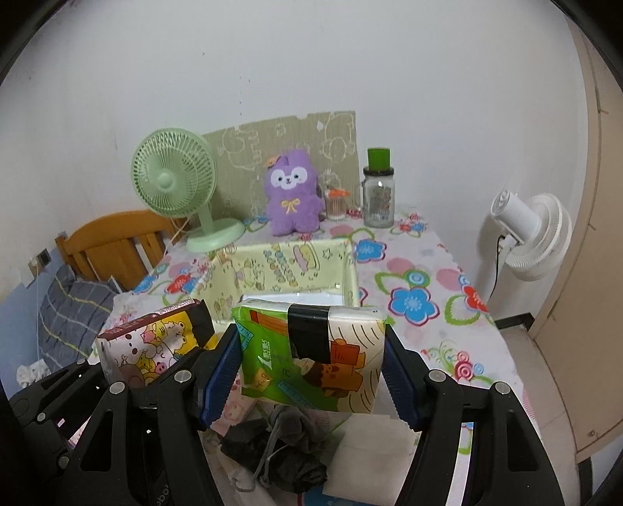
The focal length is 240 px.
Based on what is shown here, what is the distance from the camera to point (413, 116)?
0.509 metres

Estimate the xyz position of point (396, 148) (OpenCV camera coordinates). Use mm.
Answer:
(237, -322, 567)

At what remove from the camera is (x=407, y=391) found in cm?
6.9

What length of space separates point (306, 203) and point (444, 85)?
0.526 meters

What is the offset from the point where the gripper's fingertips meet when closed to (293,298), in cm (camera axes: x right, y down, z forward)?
(-2.5, 1.1, 23.1)

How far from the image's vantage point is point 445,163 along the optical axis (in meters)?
0.569

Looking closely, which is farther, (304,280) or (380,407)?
(304,280)

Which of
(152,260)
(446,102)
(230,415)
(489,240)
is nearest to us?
(230,415)

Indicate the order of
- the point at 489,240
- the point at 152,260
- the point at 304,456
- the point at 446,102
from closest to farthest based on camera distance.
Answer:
the point at 304,456 < the point at 446,102 < the point at 489,240 < the point at 152,260

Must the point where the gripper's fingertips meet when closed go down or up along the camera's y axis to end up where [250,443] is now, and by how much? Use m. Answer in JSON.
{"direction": "down", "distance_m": 0.120}

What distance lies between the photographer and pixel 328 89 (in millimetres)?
489

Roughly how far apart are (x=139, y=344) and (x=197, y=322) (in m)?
0.041

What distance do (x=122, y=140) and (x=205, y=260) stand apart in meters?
0.567

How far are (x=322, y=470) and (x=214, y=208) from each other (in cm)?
71.8

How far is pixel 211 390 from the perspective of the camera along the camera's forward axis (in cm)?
6.9

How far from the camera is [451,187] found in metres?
0.608

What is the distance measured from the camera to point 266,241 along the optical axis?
1.858ft

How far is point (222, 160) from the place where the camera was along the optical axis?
0.609 m

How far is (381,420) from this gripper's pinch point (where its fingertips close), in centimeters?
15.1

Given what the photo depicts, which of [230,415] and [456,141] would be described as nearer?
[230,415]

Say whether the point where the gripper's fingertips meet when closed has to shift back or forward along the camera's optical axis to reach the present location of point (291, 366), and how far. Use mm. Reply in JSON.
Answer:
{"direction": "back", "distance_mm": 26}

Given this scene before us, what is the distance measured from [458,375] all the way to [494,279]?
0.565 metres

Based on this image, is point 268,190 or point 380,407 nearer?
point 380,407

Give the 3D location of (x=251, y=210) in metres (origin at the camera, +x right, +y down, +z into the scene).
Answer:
(-0.174, -0.169, 0.694)

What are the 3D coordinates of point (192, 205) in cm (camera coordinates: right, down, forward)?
(-26.3, -13.7, 48.0)

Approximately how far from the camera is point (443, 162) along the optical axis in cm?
56.8

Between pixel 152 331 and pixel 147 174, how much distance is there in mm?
470
